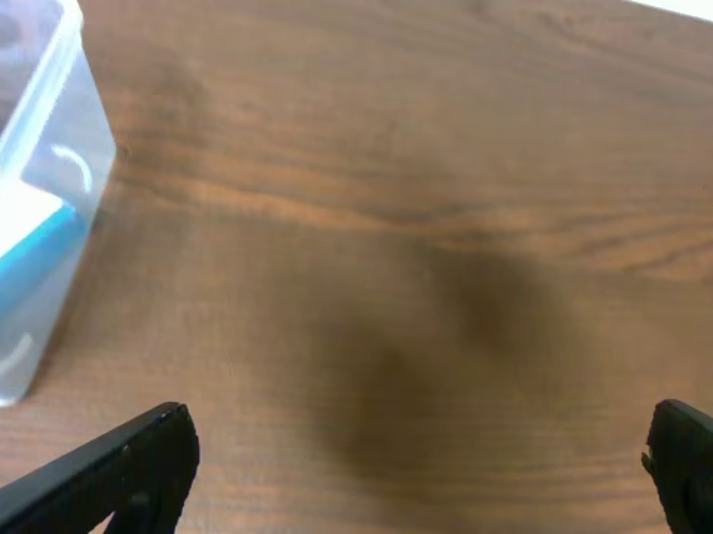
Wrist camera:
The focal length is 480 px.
Going 300 mm along the direction the fingers point: short of the container @ x=28, y=149 still?
=> No.
Which way should the end effector shift to line up with the container @ x=28, y=149, left or right? Tell me briefly.
=> Going by the photo, left.
